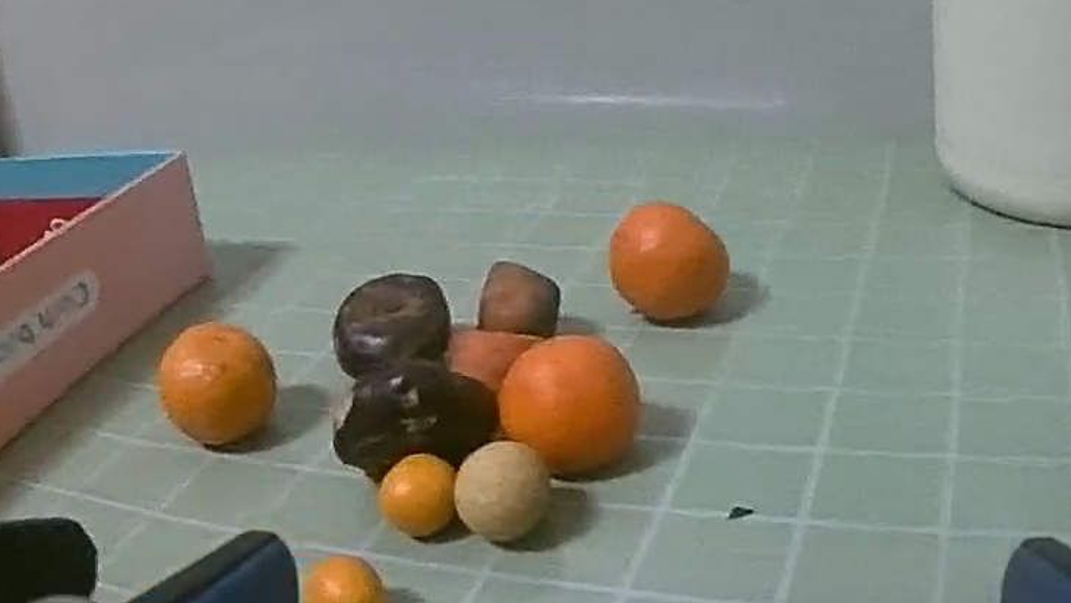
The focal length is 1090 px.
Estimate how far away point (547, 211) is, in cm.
49.0
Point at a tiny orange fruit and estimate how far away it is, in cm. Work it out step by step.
Location: (667, 261)
Edge pixels: (619, 221), (713, 303)
Apparent size = sqrt((713 - 619)**2 + (303 - 221)**2) = 125 px
Physical size ~ 4.2 cm
Distance from the camera = focal length * physical size / apparent size = 1090 * 4.2 / 125 = 36.6 cm
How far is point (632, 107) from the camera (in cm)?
60.1
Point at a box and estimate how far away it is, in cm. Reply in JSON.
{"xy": [25, 313], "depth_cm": 34.1}
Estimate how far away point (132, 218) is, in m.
0.401
